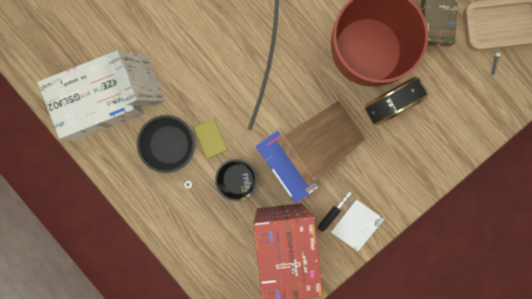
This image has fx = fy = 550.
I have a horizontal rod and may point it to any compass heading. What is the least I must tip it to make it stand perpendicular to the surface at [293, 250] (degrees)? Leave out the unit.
90
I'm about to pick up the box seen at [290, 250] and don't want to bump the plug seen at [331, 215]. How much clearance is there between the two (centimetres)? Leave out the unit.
1.9
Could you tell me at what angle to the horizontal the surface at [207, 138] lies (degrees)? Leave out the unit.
0
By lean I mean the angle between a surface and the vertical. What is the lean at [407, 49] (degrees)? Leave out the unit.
11
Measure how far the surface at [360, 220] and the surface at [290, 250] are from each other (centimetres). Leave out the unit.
23.7
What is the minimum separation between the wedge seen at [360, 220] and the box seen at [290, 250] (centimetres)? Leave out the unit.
3.8
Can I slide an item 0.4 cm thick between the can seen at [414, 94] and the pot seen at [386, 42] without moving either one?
Yes.
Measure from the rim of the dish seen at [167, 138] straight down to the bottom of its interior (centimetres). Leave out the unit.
2.8
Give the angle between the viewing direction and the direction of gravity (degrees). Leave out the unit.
2
